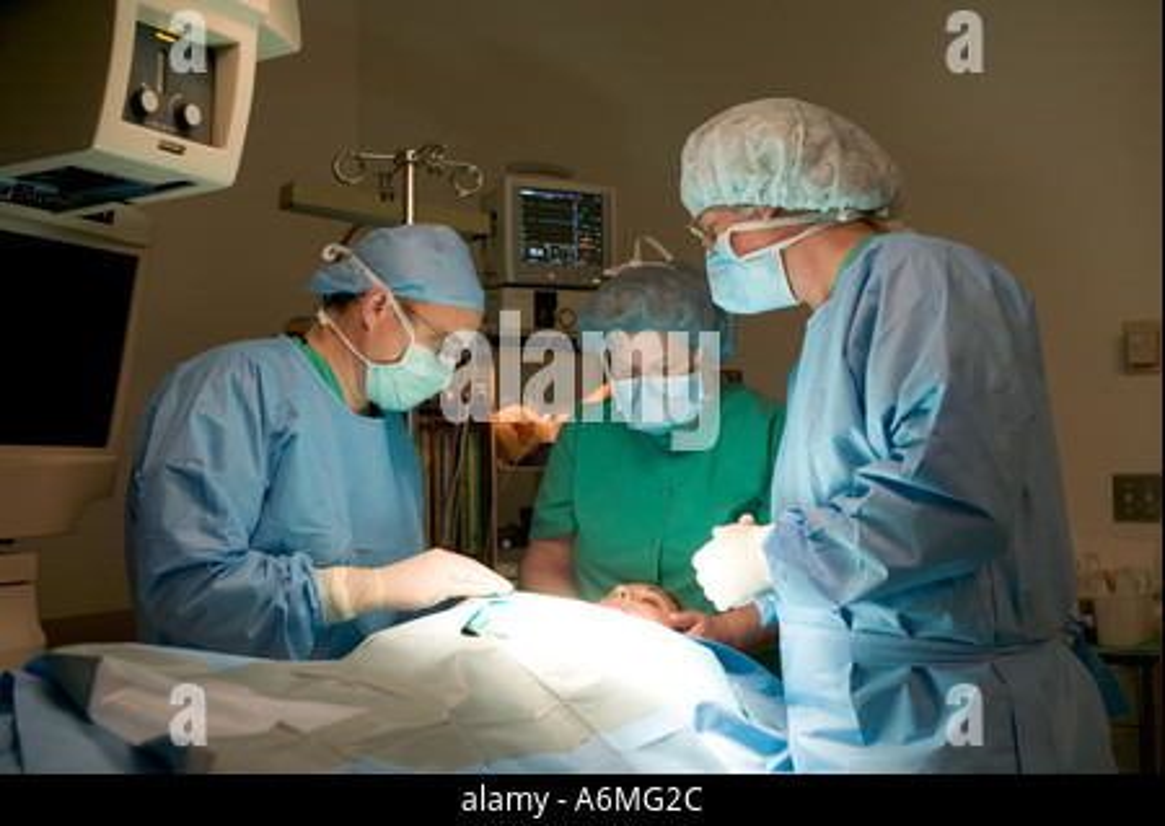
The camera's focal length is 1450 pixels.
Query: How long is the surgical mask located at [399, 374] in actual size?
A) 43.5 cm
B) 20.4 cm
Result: B
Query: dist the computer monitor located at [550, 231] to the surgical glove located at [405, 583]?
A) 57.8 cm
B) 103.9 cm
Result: B
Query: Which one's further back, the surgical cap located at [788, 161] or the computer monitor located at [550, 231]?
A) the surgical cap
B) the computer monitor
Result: B
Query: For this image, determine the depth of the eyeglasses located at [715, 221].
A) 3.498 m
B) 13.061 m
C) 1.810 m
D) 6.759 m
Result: C
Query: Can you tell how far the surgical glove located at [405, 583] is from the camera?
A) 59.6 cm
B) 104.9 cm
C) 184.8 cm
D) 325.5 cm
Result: C
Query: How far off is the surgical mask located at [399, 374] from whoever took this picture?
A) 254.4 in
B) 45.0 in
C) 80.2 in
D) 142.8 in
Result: C
